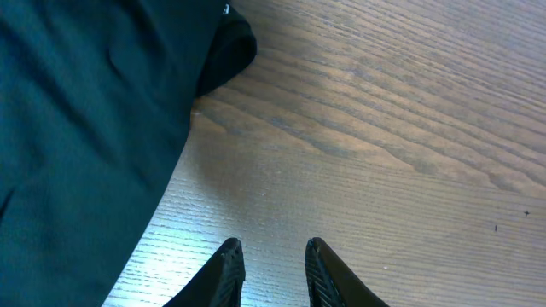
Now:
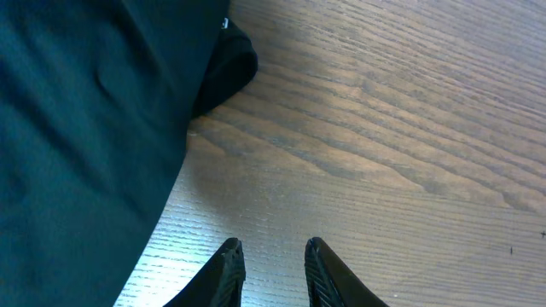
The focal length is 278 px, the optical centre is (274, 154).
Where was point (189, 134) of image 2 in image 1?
[193, 113]
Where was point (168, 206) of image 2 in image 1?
[173, 180]
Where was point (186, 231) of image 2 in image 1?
[189, 203]
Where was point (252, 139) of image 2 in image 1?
[252, 118]
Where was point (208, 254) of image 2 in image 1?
[209, 226]
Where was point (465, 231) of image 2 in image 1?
[452, 209]
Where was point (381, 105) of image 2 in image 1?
[373, 88]
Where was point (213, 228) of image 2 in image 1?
[214, 201]
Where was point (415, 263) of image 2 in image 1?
[404, 237]
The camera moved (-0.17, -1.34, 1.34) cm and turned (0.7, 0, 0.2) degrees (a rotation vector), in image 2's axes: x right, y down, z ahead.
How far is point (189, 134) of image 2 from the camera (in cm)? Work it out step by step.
In image 1: (193, 113)
Lens distortion: small
Corrected for the turn = (193, 113) rotated by (-0.7, 0, -0.2) degrees = (193, 117)
Shift in y = 117 - 134 = -17 px
Pixels from centre = 117 - 154 = -37 px
Depth = (focal length × move down - pixels from centre × move ahead) / shift = (278 × (-1.34) - (-37) × 1.34) / (-17) = (-372.52 - (-49.58)) / (-17) = -322.94 / (-17) = 19.0 cm
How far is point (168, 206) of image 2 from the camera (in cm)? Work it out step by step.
In image 1: (173, 180)
Lens distortion: small
Corrected for the turn = (173, 180) rotated by (-0.7, 0, -0.2) degrees = (173, 184)
Shift in y = 184 - 206 = -22 px
Pixels from centre = 184 - 154 = 30 px
Depth = (focal length × move down - pixels from centre × move ahead) / shift = (278 × (-1.34) - 30 × 1.34) / (-22) = (-372.52 - 40.2) / (-22) = -412.72 / (-22) = 18.8 cm
